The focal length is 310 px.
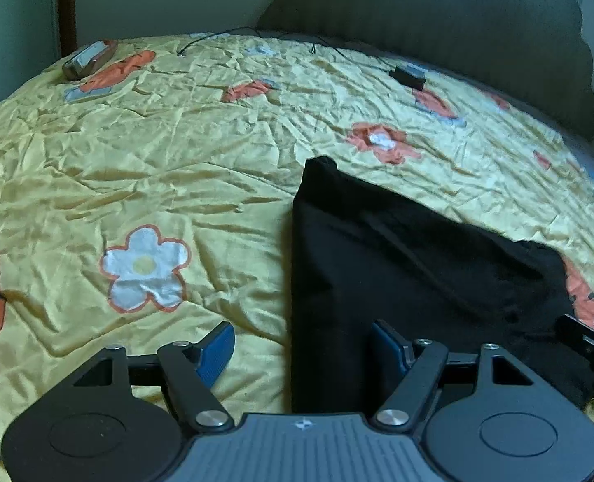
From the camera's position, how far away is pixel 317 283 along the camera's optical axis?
171 millimetres

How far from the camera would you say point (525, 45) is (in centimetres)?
92.2

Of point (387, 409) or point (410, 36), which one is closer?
point (387, 409)

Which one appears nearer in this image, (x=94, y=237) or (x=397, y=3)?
(x=94, y=237)

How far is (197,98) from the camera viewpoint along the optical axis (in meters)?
0.362

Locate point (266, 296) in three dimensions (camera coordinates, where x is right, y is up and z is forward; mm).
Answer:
(-19, -33, 183)

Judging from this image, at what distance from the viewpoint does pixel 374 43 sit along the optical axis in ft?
3.237

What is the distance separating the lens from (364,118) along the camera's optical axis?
15.29 inches

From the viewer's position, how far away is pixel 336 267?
0.175m

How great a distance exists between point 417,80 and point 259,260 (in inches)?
23.23

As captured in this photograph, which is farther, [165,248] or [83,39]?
[83,39]

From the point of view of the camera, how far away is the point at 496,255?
194 mm

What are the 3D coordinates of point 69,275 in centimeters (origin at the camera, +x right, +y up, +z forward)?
(-15.6, -2.2, 16.7)

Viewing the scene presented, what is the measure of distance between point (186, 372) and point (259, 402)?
0.080 meters

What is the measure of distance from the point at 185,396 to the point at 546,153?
80.1 centimetres

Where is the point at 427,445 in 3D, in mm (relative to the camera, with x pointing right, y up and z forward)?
(26, -41, 47)

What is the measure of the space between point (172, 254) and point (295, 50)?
1.958 feet

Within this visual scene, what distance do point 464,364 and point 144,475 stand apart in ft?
0.297

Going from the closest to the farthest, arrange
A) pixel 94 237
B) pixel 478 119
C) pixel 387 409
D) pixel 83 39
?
pixel 387 409, pixel 94 237, pixel 478 119, pixel 83 39

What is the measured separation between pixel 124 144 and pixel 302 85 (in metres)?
0.283

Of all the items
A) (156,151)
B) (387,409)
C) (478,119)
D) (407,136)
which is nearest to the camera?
(387,409)

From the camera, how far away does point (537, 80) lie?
1053 millimetres

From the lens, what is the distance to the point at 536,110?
3.813ft
